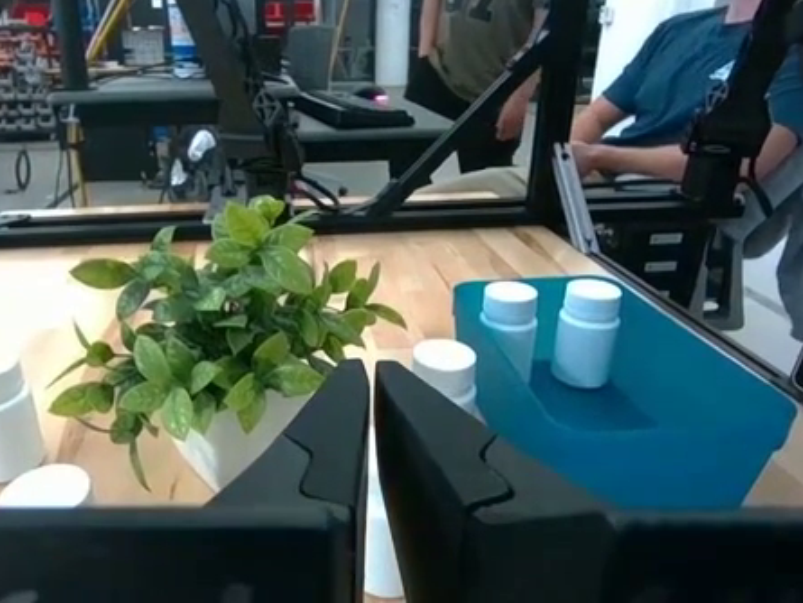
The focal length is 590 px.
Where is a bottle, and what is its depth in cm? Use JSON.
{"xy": [590, 313], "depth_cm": 41.0}
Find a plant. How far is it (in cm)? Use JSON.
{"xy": [249, 331], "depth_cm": 27.0}
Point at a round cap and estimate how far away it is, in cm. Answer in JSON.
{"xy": [53, 486], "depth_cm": 22.8}
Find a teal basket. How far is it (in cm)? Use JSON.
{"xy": [663, 441], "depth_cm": 27.9}
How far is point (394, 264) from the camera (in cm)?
67.5
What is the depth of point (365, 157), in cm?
110.6
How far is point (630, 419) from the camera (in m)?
0.401
